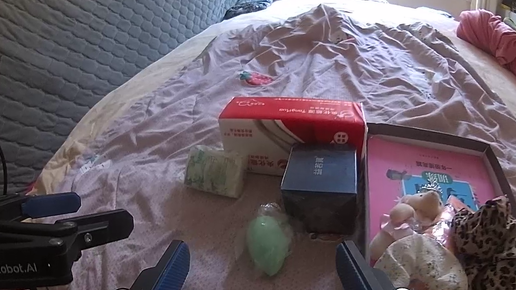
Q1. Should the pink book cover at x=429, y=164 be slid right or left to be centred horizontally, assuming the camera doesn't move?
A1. Left

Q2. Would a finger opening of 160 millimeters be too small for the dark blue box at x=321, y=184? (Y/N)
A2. N

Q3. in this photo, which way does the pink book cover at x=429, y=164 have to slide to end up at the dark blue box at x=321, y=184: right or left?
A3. Left

